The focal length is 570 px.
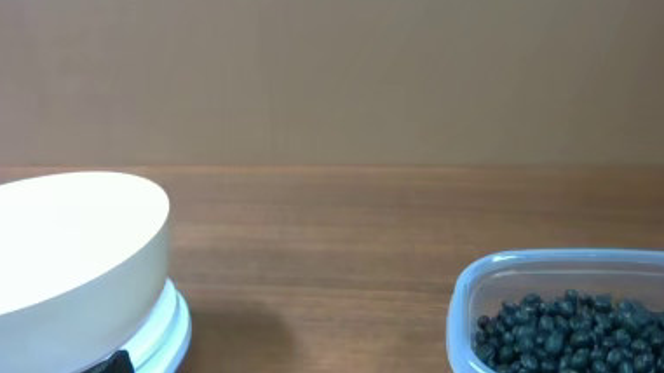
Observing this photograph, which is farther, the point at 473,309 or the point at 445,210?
the point at 445,210

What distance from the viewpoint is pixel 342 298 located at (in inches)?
16.82

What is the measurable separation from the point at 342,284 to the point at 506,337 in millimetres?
169

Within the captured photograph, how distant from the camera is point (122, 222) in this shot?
41.6 cm

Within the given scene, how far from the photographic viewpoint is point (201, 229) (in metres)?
0.548

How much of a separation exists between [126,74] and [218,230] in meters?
0.236

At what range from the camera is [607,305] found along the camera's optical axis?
0.300 metres

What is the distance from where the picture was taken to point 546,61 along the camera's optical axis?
0.545 m

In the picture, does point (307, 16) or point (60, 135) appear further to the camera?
point (60, 135)

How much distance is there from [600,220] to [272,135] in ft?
1.183

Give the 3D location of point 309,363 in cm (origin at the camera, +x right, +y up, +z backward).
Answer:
(-1.3, -11.4, -37.0)

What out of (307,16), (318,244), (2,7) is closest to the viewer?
(318,244)

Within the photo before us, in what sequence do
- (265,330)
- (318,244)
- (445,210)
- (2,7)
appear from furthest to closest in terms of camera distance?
(2,7)
(445,210)
(318,244)
(265,330)

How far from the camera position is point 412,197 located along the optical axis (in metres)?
0.562

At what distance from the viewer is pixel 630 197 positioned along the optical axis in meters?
0.513

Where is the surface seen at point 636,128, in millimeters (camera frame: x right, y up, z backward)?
(318, 61, -552)

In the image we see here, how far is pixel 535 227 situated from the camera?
485 millimetres

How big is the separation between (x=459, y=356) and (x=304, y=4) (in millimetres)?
422

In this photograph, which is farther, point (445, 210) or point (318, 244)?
point (445, 210)

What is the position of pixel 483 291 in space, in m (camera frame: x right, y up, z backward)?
(0.087, -0.060, -0.316)

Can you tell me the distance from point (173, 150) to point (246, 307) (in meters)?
0.315

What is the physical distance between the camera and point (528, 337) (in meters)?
0.290

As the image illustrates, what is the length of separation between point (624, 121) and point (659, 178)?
6.9cm
